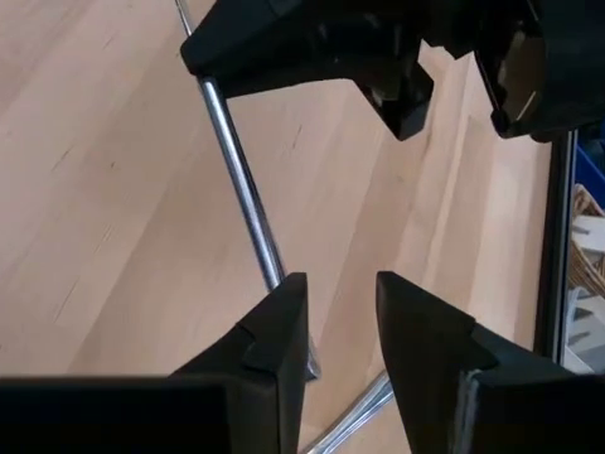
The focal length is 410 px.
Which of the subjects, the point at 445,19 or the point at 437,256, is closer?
the point at 445,19

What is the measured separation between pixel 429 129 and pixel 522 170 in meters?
0.15

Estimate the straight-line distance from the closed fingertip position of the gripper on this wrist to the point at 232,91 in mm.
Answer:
89

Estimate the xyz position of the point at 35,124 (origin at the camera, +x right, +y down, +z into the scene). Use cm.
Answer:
(-15.0, -5.8, 22.8)

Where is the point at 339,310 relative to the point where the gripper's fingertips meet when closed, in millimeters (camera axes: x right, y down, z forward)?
(17, 44, 196)

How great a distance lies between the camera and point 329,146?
332 mm

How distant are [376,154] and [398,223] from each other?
2.49 inches

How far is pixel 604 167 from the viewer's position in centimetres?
212.5

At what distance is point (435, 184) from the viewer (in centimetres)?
38.8

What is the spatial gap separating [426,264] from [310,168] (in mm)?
135

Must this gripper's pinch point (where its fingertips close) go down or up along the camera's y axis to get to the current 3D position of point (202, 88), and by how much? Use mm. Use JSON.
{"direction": "up", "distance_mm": 66}

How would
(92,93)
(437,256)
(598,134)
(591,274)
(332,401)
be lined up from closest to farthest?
1. (92,93)
2. (332,401)
3. (437,256)
4. (591,274)
5. (598,134)

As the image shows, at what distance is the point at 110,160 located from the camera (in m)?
0.24

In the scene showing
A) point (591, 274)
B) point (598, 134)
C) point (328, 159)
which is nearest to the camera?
point (328, 159)

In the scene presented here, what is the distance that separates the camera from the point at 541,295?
43.2 centimetres

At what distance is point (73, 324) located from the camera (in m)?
0.22

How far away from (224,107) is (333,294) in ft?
0.64

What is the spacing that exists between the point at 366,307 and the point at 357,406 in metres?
0.07

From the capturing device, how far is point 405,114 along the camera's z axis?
198mm

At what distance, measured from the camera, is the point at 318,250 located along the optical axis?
0.31m

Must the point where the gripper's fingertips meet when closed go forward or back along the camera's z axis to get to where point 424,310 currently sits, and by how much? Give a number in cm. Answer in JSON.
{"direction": "back", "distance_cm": 2.9}

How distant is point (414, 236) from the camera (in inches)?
14.17

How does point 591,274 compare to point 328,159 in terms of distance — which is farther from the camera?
point 591,274

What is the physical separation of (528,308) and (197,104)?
376mm

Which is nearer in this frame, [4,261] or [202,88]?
[202,88]

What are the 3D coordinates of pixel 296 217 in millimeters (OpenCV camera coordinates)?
(-4, -7, 303)

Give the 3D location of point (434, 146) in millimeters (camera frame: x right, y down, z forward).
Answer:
(128, -78, 399)
